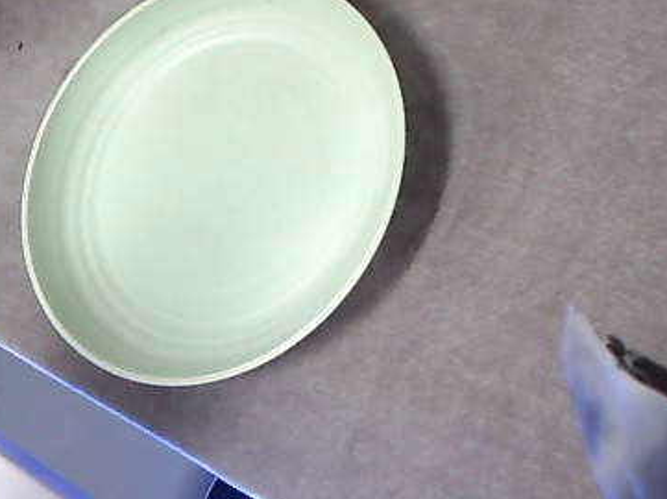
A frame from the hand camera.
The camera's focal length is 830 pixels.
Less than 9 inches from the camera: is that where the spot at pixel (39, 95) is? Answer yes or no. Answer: no
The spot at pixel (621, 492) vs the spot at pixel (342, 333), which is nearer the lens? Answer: the spot at pixel (621, 492)
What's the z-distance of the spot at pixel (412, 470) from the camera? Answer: around 13.1 inches
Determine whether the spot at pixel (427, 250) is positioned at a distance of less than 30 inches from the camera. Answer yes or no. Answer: yes
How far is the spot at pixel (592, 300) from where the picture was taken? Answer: around 12.7 inches
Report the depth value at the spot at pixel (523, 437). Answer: around 12.6 inches
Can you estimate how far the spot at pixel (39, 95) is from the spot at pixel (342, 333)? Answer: around 9.2 inches
